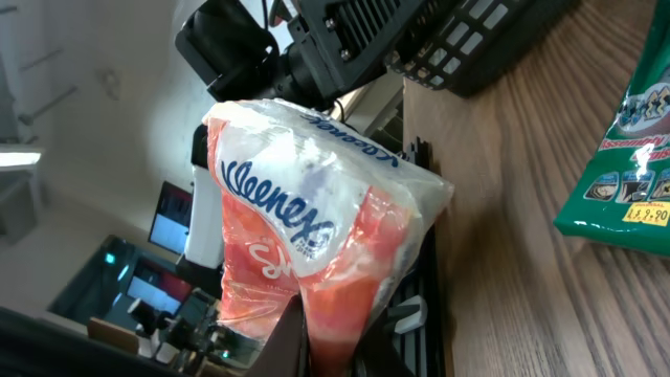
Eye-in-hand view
Operator: If I'm looking through this camera, how far away is the spot at <147, 108>?
Robot: 313.3cm
Operator: In the actual world, the spot at <456, 37> is how far from the spot at <651, 181>?
Robot: 28.7cm
Operator: I want to know how far the spot at <626, 259> is from the camera.
Robot: 19.0cm
Operator: Between the spot at <409, 107> and the spot at <651, 181>, which is nearer the lens?
Robot: the spot at <651, 181>
Operator: Is the separation between the spot at <475, 211> and the camera under 57cm? Reply YES or NO.
Robot: YES
